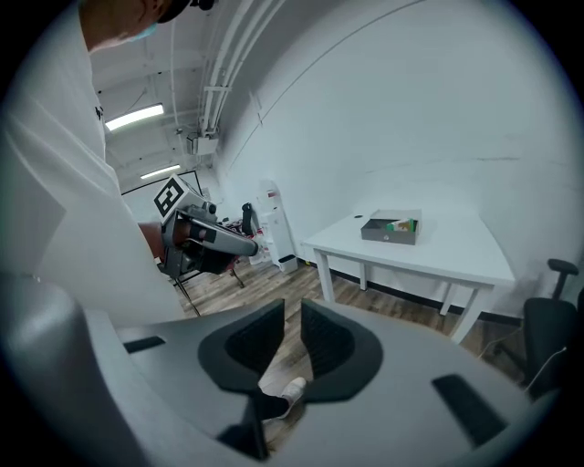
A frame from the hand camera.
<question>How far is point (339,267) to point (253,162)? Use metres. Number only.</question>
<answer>2.02</answer>
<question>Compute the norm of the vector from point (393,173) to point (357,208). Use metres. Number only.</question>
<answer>0.39</answer>
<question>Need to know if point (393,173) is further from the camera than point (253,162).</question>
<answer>No.</answer>
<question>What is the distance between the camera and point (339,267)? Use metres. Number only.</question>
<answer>1.43</answer>
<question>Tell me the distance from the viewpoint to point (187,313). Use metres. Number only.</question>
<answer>1.36</answer>
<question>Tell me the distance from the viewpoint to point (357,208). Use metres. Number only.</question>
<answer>1.05</answer>
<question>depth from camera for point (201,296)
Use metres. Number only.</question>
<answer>1.68</answer>
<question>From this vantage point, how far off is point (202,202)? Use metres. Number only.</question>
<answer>0.22</answer>
